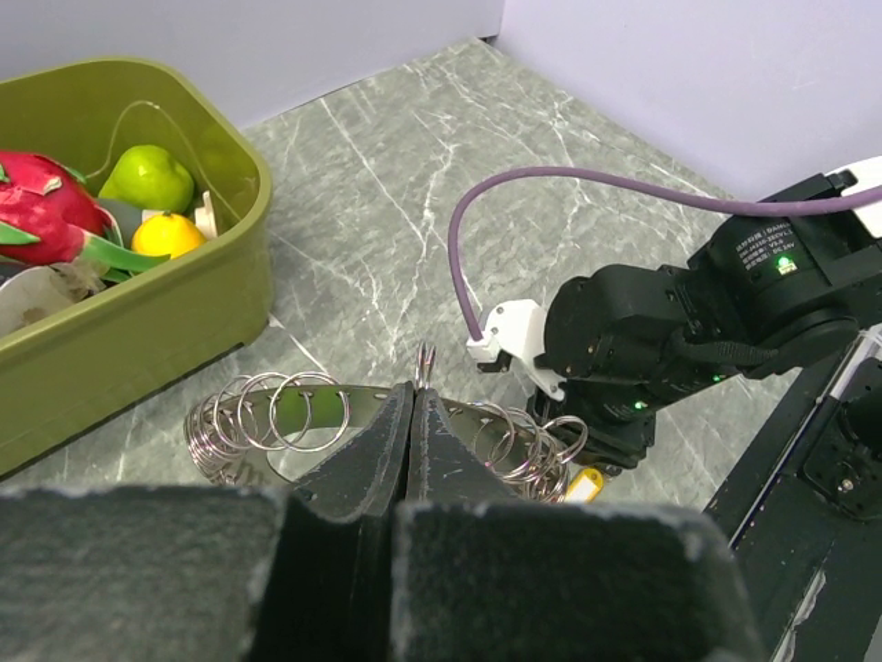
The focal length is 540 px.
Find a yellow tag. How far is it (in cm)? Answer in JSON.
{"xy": [586, 486], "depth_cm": 47.7}
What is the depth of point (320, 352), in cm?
53.8
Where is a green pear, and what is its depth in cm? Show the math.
Position in the image: (148, 178)
Opposite edges: (142, 208), (159, 147)
Span in the image = sqrt((159 - 142)^2 + (208 - 147)^2) = 63 px
Actual span: about 6.6 cm
Distance = focal length * actual span / span in the image = 540 * 6.6 / 63 = 56.6 cm
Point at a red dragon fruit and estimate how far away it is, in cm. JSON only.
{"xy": [53, 224], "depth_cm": 41.5}
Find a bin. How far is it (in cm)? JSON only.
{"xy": [87, 362], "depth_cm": 38.9}
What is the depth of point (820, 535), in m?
0.482
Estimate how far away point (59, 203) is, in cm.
41.8
